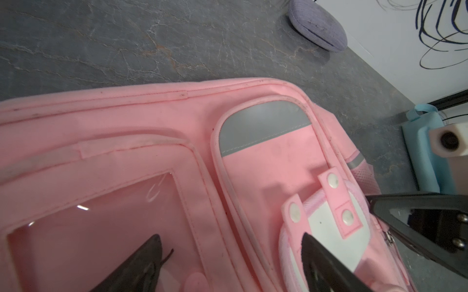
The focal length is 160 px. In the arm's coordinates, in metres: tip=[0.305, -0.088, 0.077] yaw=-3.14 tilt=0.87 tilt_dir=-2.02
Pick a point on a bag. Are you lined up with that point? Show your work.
Bag: pixel (184, 162)
Going straight down, the gripper lands at: (224, 240)
Error right in the image ≈ -0.026 m
Error up in the image ≈ 0.044 m
Image right, in the arm's axes = (cos(yaw), sin(yaw)) = (cos(-3.14), sin(-3.14)) = (-1.000, -0.002)
Image up, in the arm's axes = (-sin(yaw), cos(yaw)) = (0.002, -1.000)
Move = error right × image right + error up × image up = -0.026 × (-1.000, -0.002) + 0.044 × (0.002, -1.000) = (0.026, -0.044) m
New position = tip + move = (0.305, -0.088) + (0.026, -0.044) = (0.331, -0.132) m
Distance to move = √(0.026² + (-0.044)²) = 0.051 m
Lined up (within 0.02 m)? 0.051 ≥ 0.02, so no
